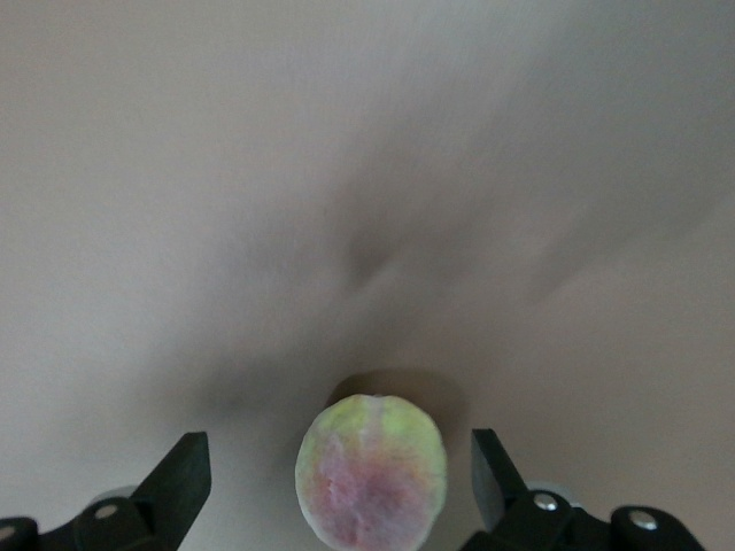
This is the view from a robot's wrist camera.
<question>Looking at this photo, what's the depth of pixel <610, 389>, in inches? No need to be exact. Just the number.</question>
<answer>9</answer>
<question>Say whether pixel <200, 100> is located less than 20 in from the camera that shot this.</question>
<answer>Yes.</answer>
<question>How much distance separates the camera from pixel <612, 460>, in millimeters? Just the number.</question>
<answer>249</answer>
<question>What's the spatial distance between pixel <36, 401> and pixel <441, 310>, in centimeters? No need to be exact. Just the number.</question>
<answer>25</answer>
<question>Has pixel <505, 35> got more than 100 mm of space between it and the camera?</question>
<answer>Yes.</answer>
